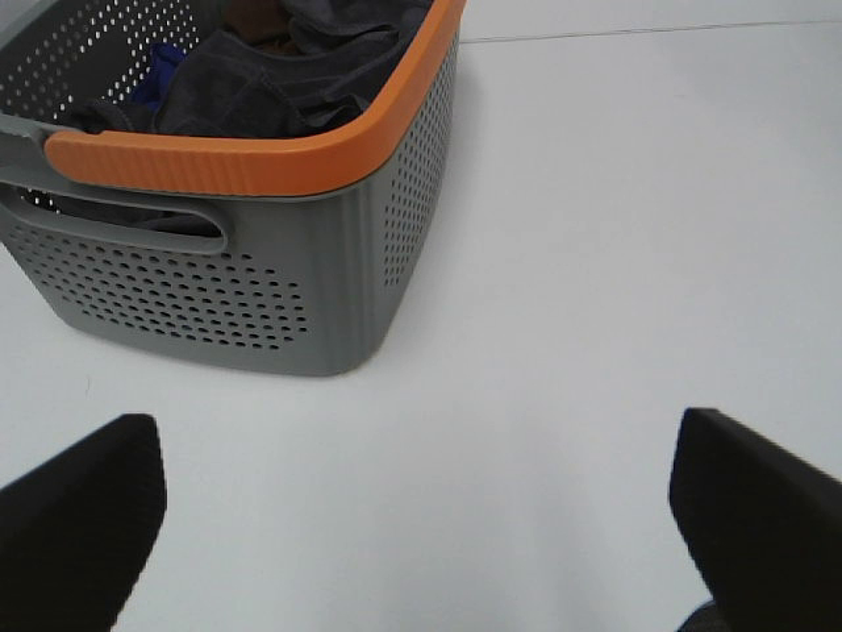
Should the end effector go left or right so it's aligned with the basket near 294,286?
left
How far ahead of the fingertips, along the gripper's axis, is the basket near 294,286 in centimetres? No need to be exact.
22
